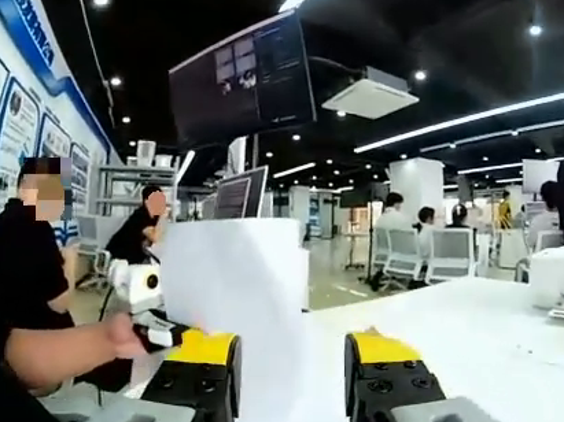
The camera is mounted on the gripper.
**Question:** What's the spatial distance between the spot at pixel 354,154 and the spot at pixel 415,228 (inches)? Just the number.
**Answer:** 104.4

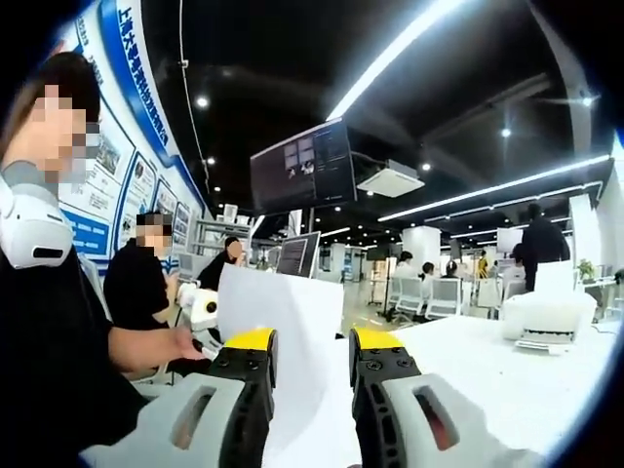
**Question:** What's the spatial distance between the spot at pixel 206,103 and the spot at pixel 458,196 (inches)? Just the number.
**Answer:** 191.3

